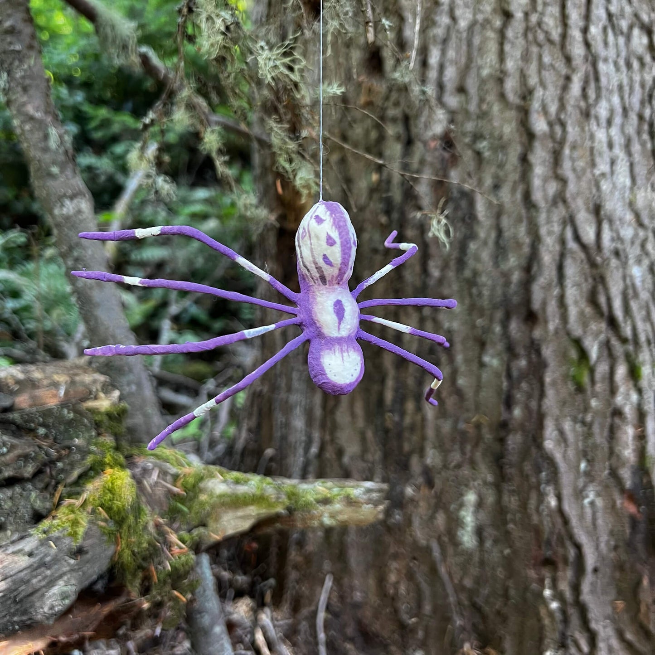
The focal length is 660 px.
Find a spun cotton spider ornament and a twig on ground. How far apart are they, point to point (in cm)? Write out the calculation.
Spun cotton spider ornament: pixel (308, 310), depth ≈ 24.5 cm
Twig on ground: pixel (448, 589), depth ≈ 36.0 cm
Gap in the image plane ≈ 16.5 cm
Depth gap = 36.0 - 24.5 = 11.5 cm
Straight-line distance = √(gap in the image plane² + depth gap²) = √(16.5² + 11.5²) = 20.1 cm
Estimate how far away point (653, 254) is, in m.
0.345
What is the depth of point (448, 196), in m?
0.360
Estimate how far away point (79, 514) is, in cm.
24.7
